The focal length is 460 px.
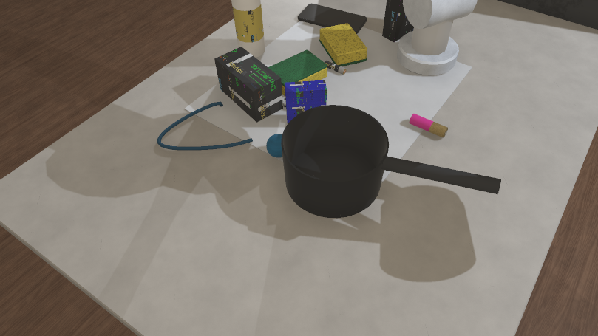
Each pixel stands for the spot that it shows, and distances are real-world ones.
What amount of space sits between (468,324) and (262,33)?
710mm

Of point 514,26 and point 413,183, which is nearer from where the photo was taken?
point 413,183

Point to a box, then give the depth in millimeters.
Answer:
(249, 83), 856 millimeters

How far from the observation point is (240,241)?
2.380 ft

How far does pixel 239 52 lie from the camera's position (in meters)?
0.921

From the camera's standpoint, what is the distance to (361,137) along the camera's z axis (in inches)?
31.99

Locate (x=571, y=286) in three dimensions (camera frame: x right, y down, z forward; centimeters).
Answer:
(95.7, 41.9, 160.1)

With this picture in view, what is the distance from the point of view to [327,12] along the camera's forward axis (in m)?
1.144

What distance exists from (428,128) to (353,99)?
166mm

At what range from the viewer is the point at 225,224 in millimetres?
747

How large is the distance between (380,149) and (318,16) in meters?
0.501

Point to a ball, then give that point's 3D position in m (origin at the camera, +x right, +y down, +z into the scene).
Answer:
(275, 145), at (-0.041, -0.038, 0.807)

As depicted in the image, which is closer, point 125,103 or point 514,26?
point 125,103

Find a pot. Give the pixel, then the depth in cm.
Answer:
(349, 156), 83.1 cm

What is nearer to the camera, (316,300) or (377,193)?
(316,300)

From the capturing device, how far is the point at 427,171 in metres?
0.671

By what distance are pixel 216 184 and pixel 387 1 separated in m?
0.562

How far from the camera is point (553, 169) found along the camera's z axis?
31.72 inches

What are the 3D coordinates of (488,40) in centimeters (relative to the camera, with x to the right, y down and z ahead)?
(44.2, -29.5, 106.7)

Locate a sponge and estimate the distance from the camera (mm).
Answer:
(343, 45), 1006 mm

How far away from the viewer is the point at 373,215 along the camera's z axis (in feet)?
2.464
